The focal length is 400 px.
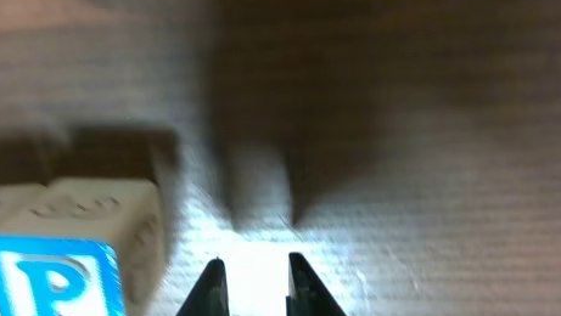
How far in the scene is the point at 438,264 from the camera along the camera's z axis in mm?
112

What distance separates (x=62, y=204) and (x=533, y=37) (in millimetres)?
116

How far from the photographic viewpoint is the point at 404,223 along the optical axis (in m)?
0.108

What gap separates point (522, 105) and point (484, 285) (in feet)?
0.165

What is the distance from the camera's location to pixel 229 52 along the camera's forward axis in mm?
94

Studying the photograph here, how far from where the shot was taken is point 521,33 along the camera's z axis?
0.091 metres

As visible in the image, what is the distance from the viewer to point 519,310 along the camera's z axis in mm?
116

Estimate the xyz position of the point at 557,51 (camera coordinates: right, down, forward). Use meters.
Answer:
(0.062, -0.024, 0.093)

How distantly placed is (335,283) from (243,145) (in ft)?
0.158

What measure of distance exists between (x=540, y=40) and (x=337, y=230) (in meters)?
0.065

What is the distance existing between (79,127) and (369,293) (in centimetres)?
9.3

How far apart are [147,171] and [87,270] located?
0.104 ft

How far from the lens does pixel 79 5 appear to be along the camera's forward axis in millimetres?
90

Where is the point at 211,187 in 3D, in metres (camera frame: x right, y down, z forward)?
(-0.019, 0.008, 0.106)

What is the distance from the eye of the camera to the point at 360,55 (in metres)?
0.094

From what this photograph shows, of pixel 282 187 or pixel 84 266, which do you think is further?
pixel 282 187

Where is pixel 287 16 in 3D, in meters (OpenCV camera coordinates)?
(0.002, -0.033, 0.091)

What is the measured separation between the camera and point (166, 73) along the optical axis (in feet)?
0.314

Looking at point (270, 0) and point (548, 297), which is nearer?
point (270, 0)

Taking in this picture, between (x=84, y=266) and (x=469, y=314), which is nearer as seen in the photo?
(x=84, y=266)

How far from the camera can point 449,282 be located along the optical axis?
0.114m
